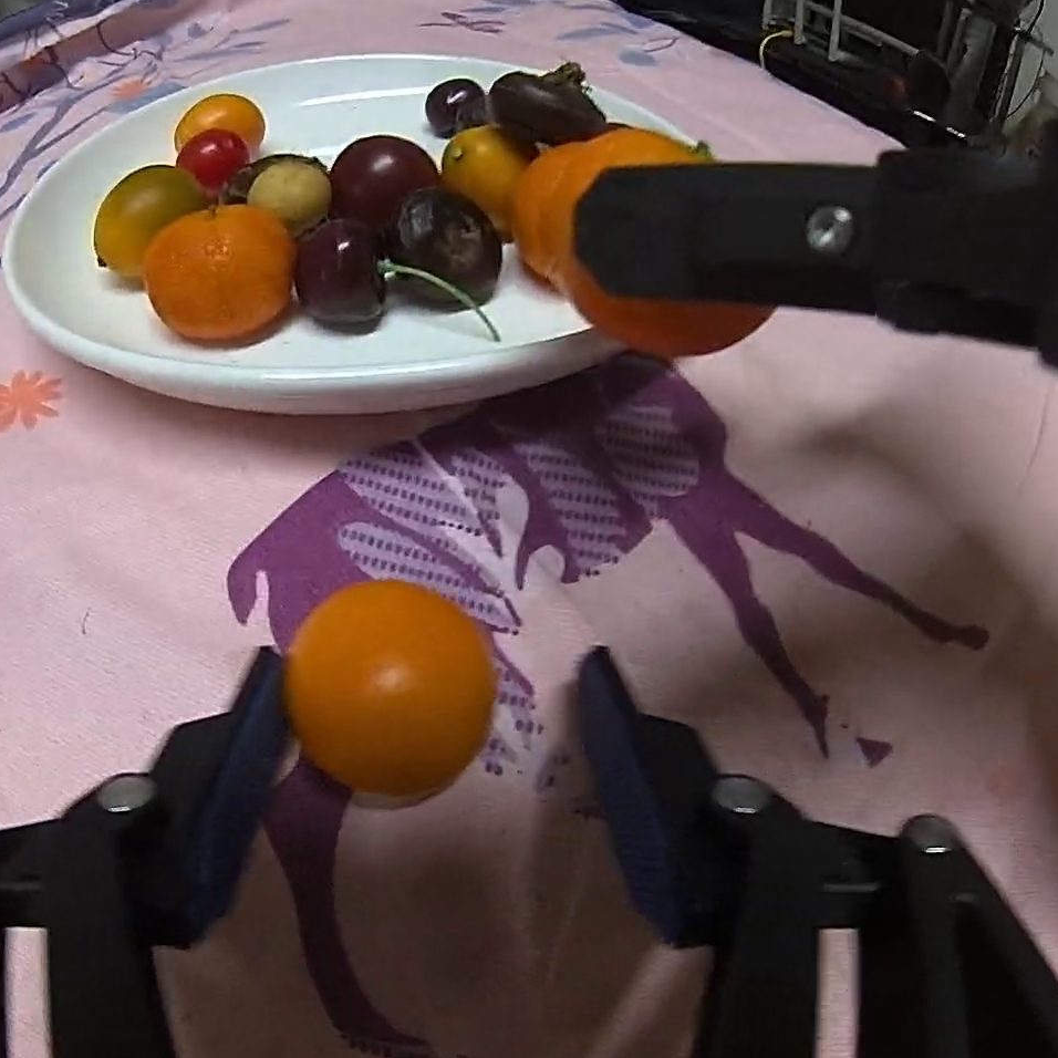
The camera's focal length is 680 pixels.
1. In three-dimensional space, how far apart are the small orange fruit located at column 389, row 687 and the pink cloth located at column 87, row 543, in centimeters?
9.3 cm
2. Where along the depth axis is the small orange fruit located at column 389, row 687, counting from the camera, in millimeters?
104 mm
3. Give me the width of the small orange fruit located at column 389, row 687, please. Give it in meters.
0.037 m
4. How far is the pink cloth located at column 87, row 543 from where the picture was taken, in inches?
6.0 in
